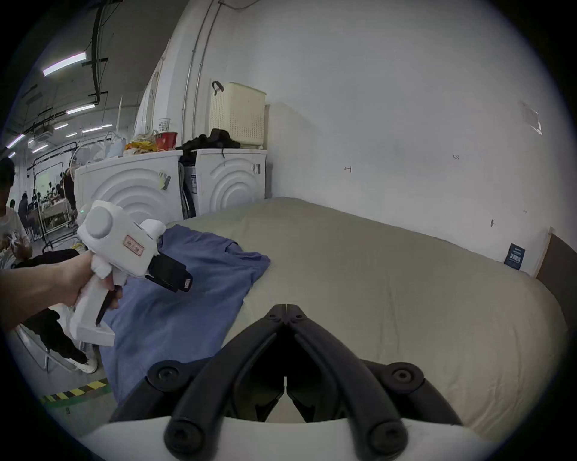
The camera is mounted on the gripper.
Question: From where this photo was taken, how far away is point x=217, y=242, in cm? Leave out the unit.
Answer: 51.6

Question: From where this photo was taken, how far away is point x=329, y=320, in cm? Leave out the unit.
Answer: 27.4

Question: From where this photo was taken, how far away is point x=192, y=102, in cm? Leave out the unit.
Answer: 122.7

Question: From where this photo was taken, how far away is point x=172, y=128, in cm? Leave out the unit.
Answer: 120.2

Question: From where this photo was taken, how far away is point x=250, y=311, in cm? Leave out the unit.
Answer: 28.6

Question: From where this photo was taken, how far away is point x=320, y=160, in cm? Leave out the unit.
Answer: 108.0

